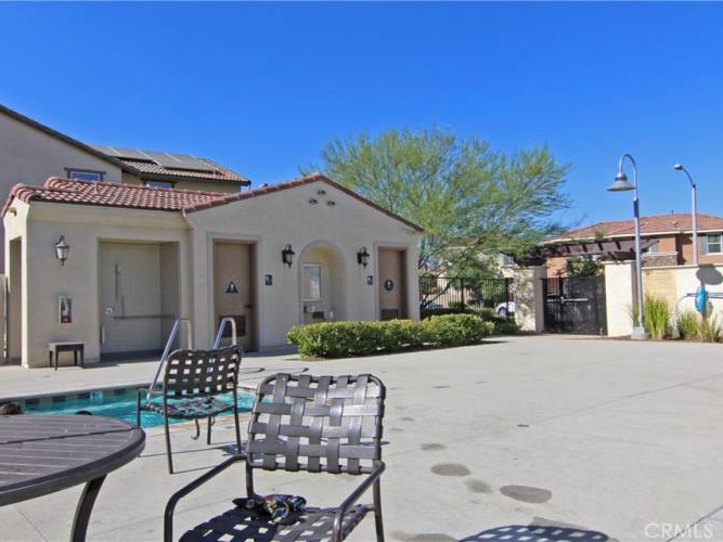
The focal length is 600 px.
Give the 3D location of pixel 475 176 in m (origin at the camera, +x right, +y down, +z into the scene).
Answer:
(4.21, -3.50, 22.04)

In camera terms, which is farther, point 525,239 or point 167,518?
point 525,239

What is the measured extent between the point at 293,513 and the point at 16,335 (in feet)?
44.6

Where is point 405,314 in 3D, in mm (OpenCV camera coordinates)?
(1459, 1437, 19561)

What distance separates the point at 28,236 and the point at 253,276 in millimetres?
5528

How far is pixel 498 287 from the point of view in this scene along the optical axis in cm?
2378

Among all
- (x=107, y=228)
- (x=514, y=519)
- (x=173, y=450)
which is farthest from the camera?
(x=107, y=228)

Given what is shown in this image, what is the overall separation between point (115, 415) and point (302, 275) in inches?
351

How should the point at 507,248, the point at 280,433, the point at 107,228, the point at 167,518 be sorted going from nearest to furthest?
the point at 167,518
the point at 280,433
the point at 107,228
the point at 507,248

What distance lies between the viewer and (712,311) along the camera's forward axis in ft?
56.4

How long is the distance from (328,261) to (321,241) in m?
1.00

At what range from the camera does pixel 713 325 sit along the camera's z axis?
1657 centimetres

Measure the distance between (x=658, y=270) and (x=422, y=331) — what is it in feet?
26.9

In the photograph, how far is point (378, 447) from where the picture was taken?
288 cm

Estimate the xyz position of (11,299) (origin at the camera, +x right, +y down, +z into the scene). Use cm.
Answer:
(-824, 68, 1407)

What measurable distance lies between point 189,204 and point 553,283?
1351 centimetres

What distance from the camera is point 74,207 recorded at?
13.4m

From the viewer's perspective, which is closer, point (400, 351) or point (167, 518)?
point (167, 518)

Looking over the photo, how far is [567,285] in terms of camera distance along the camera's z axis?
21430 millimetres

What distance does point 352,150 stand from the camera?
2291cm

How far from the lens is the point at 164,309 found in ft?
51.4

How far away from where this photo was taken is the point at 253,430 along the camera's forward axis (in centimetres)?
311
